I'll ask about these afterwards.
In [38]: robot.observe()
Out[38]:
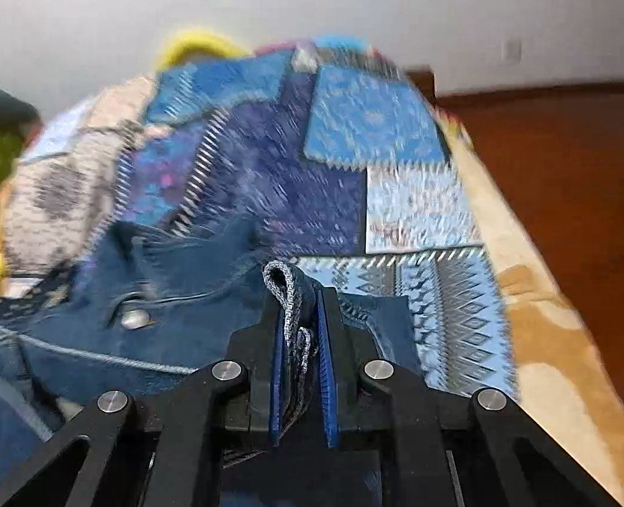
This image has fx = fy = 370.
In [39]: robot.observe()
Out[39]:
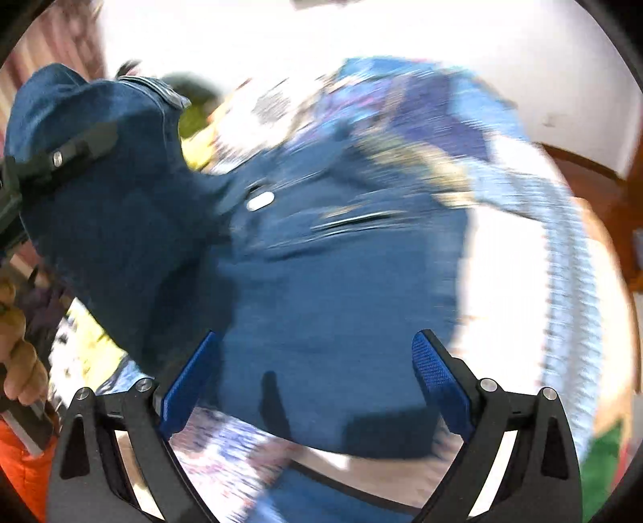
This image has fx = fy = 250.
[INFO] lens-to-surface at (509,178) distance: 244 millimeters
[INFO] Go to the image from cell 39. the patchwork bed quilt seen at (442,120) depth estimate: 352 millimeters
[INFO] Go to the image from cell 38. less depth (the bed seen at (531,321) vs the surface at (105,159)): the bed seen at (531,321)
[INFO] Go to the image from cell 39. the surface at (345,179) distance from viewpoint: 235 millimeters
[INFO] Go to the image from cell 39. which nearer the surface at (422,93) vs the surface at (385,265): the surface at (385,265)
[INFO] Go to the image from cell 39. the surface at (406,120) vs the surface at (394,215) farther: the surface at (406,120)
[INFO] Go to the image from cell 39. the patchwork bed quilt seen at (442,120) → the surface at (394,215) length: 311 millimeters
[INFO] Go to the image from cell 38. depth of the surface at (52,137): 522 millimeters
